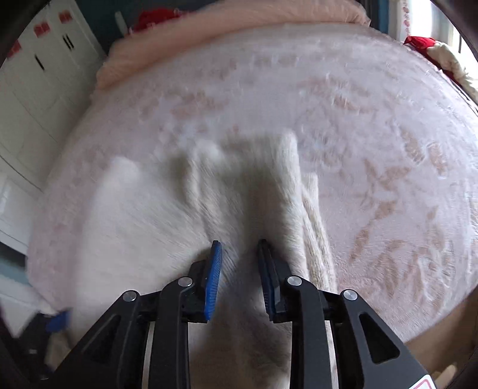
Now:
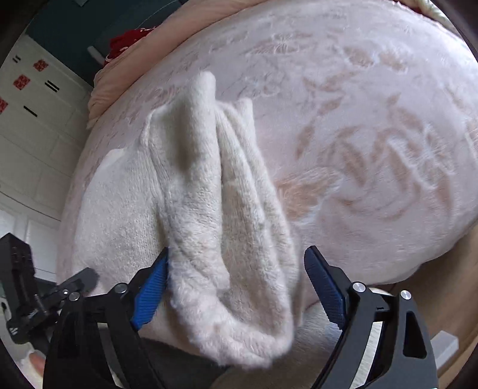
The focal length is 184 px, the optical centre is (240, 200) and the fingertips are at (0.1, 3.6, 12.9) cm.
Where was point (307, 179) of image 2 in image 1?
[353, 287]
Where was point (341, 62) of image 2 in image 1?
[398, 148]
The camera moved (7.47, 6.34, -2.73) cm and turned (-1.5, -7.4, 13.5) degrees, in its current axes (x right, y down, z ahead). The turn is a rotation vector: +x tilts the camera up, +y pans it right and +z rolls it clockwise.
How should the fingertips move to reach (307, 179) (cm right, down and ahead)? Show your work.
Match in image 1: (353, 287)
Lens distortion: too large to triangulate
Depth ≈ 13.9 cm
Right of the camera ≈ 5.4 cm
Down from the camera ≈ -1.7 cm
Offset = (right, down, depth) - fingertips = (5.4, -1.7, 13.9) - (0.1, 3.6, 12.9) = (5.3, -5.3, 1.0) cm
Between the fingers? no
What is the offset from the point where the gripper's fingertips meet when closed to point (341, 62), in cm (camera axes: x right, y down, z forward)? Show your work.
Match in image 1: (398, 148)
Lens distortion: too large to triangulate
Depth ≈ 16.4 cm
Right of the camera ≈ 13.5 cm
Down from the camera ≈ -18.4 cm
Offset = (right, down, depth) - fingertips = (13.5, -18.4, 16.4) - (0.1, 3.6, 12.9) = (13.4, -22.0, 3.5) cm
Between the fingers? no
